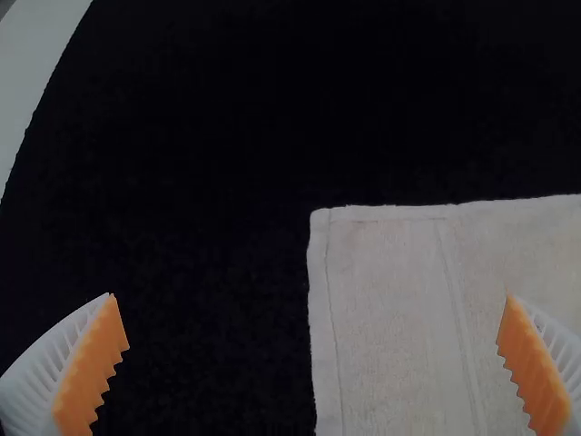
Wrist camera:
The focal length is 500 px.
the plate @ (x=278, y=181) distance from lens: no plate in view
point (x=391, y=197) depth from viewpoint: 31.6 cm
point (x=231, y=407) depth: 24.5 cm
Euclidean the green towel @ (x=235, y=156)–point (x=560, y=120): can't see any green towel
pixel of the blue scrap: no blue scrap in view
